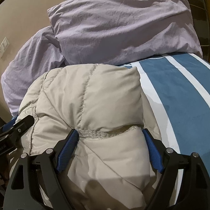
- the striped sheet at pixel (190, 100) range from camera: 15 cm
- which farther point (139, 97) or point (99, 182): point (139, 97)
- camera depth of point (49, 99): 13 cm
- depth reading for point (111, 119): 9 cm
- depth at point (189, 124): 12 cm
